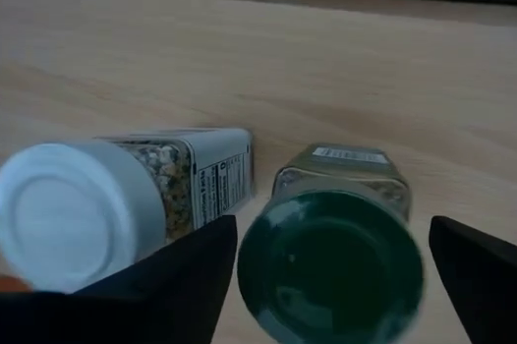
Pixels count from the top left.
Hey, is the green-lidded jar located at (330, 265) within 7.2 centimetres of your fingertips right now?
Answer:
yes
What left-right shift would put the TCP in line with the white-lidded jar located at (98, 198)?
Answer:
6.7 centimetres to the left
